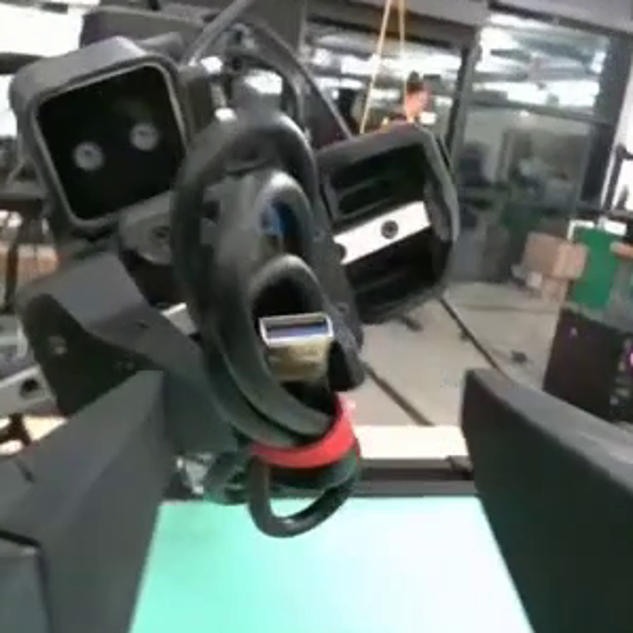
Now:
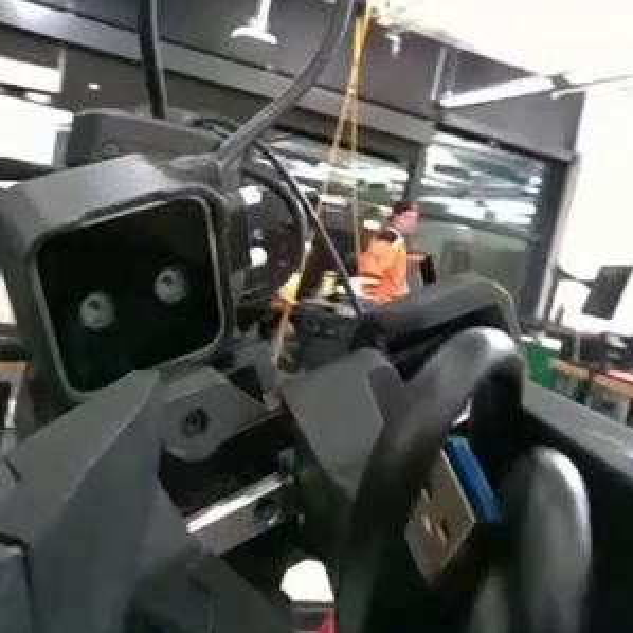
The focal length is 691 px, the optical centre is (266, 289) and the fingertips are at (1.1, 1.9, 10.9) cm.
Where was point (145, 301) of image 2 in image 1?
[126, 150]
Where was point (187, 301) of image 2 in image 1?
[159, 149]
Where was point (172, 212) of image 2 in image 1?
[139, 78]
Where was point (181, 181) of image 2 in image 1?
[145, 53]
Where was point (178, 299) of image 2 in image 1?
[152, 147]
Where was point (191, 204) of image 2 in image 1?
[152, 70]
